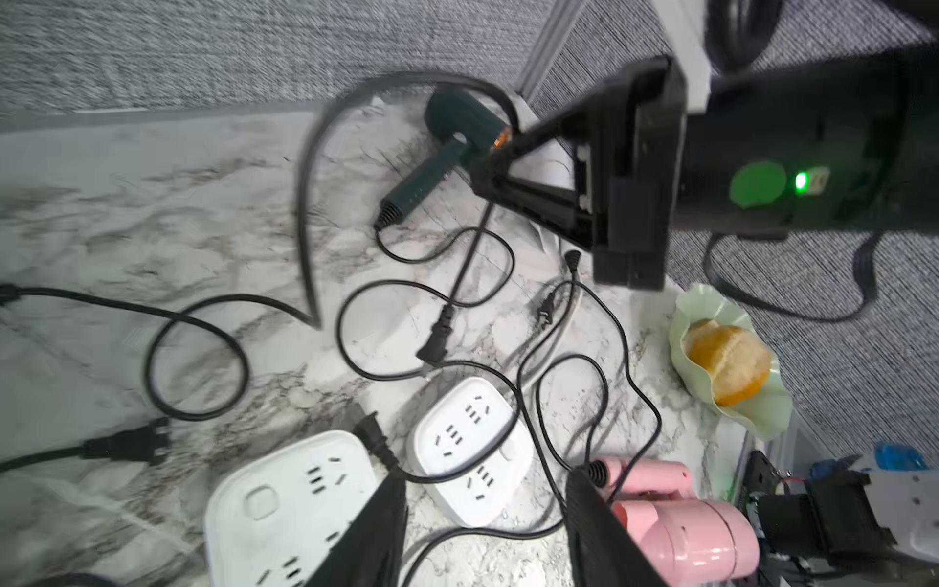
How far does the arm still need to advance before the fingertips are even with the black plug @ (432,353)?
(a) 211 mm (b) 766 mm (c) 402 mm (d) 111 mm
a
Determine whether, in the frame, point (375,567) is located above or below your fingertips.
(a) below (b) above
a
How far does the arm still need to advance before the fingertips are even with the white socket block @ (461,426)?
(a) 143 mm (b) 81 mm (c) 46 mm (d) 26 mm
a
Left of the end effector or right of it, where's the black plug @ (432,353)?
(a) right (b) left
b
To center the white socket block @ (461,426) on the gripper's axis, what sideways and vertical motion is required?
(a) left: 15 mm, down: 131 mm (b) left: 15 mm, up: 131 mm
a
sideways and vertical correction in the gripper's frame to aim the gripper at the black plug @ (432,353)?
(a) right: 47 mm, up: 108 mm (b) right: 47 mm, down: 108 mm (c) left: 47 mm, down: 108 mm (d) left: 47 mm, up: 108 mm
c
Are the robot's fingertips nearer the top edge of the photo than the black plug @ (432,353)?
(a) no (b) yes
a
